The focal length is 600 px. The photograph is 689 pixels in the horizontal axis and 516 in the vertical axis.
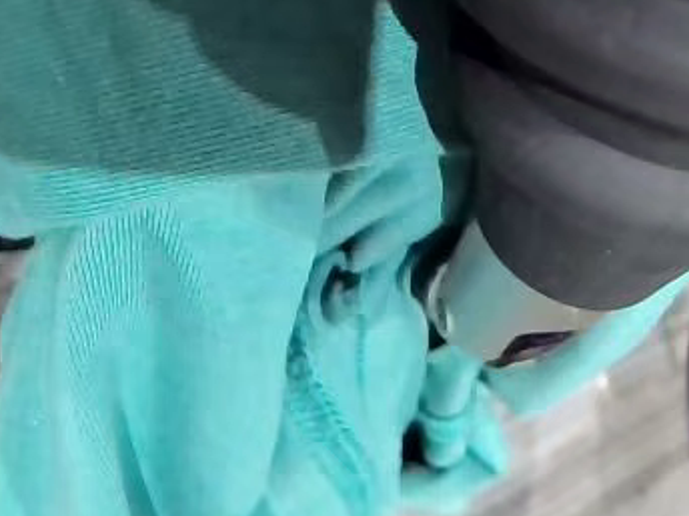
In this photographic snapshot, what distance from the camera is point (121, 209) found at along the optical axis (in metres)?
0.08

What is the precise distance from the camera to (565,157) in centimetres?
6.8

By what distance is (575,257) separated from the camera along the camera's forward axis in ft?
0.25

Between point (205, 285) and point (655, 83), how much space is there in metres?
0.06

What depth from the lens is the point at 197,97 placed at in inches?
2.98

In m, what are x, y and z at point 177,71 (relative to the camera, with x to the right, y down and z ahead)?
(-0.020, -0.023, 0.075)

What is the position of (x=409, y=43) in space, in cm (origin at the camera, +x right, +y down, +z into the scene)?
(0.9, -2.8, 7.6)

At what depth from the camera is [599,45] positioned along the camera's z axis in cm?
5.9

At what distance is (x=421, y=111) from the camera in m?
0.08

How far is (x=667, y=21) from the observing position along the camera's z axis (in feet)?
0.19

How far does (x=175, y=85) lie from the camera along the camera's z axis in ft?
0.25

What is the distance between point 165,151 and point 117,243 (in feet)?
0.05

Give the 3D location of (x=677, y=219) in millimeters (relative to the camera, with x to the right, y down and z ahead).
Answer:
(41, -5, 69)

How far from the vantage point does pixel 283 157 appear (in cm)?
7.9
